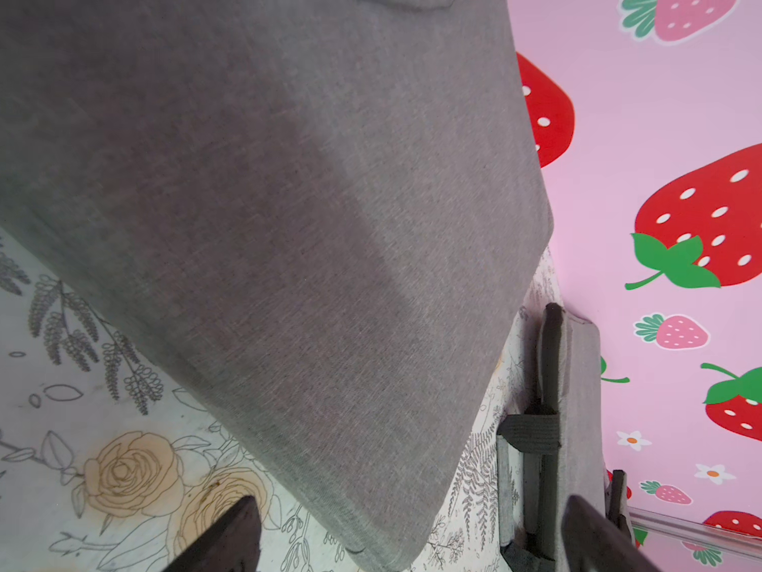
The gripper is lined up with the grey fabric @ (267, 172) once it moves 5.4 centimetres to the left and 7.6 centimetres up.
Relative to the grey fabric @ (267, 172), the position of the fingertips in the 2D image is lower.
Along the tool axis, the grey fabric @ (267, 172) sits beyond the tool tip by 7.0 centimetres.
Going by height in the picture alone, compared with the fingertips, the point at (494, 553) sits lower.
